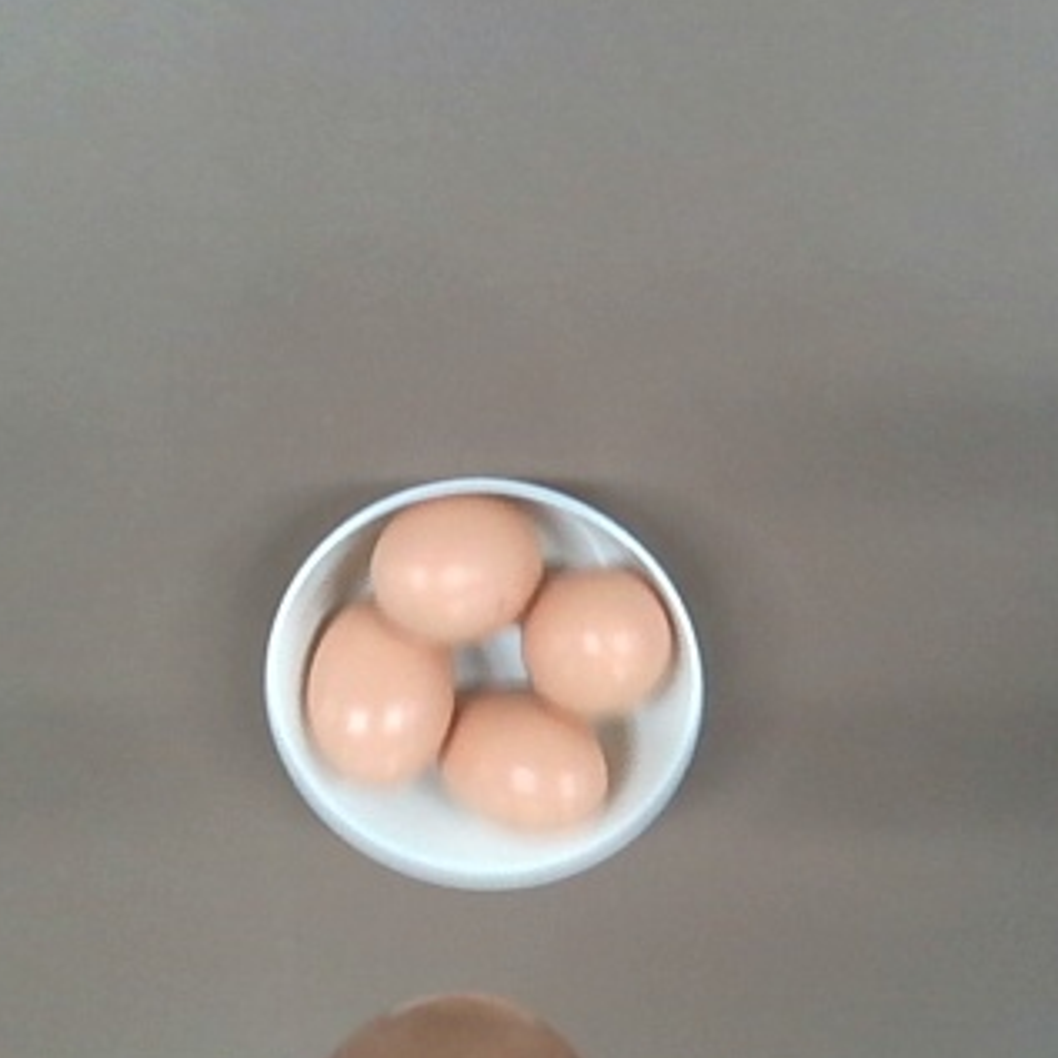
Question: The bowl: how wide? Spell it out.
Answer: Twelve centimetres

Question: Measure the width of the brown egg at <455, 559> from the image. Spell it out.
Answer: Five centimetres

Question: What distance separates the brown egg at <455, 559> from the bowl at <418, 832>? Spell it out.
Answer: Nine centimetres

